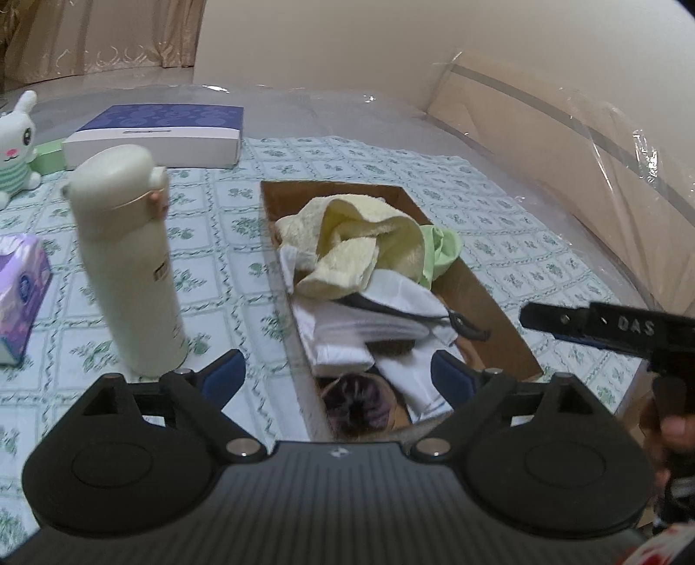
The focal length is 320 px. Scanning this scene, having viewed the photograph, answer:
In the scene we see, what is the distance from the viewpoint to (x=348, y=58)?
1.24m

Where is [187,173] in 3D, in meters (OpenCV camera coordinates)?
(-0.257, -0.173, 0.489)

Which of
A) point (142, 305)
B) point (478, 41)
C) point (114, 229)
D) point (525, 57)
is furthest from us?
point (478, 41)

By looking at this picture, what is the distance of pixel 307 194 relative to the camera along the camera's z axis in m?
0.43

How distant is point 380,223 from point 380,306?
80 millimetres

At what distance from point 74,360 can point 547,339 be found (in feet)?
1.91

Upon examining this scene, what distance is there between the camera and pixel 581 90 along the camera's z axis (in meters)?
0.84

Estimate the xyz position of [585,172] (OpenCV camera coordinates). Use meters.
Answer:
(0.910, -0.381, 0.896)

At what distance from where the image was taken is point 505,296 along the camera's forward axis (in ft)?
1.49

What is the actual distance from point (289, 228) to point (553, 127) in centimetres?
125.8

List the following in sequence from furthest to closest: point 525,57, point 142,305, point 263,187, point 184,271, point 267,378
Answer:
point 525,57 → point 263,187 → point 184,271 → point 267,378 → point 142,305

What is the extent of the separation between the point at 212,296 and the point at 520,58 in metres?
1.57

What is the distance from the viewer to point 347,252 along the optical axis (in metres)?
0.28

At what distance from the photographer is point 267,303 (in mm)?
332

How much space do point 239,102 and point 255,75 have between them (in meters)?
0.39

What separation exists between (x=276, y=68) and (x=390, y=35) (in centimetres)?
56.7

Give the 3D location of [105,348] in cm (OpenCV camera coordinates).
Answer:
(-21.6, 6.8, 23.8)

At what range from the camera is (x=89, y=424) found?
0.05m

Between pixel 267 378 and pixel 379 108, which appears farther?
pixel 379 108

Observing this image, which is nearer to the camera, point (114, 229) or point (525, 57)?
point (114, 229)

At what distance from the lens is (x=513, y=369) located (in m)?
0.28

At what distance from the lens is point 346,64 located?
1256 mm

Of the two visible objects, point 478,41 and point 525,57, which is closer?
point 525,57
